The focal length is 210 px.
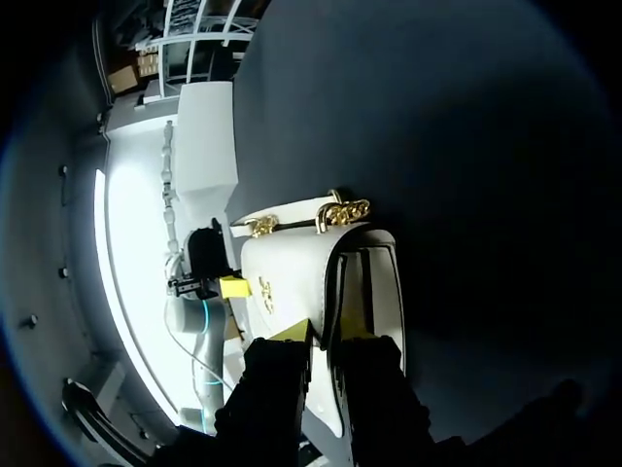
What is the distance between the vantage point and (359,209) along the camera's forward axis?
0.404ft

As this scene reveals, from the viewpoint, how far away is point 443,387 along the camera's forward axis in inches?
3.44

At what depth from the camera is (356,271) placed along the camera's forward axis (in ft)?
0.39

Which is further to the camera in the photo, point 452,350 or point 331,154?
point 331,154

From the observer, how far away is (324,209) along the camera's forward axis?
130mm

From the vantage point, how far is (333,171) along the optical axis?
0.14m

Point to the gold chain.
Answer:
[342,212]

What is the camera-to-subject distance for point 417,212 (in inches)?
3.76

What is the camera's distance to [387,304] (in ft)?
0.38

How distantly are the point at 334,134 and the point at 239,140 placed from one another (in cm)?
32.2

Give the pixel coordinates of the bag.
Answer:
(282, 282)

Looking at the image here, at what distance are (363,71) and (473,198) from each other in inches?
4.01

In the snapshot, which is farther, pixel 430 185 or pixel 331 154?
pixel 331 154

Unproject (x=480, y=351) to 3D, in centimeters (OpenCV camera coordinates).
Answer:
(8.0, 5.6, 6.9)

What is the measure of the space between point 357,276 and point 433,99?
0.345 ft

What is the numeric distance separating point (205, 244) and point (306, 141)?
0.791ft

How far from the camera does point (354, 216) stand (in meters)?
0.12

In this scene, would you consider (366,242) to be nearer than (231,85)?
Yes

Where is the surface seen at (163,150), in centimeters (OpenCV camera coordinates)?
(-163.6, -94.2, 150.3)
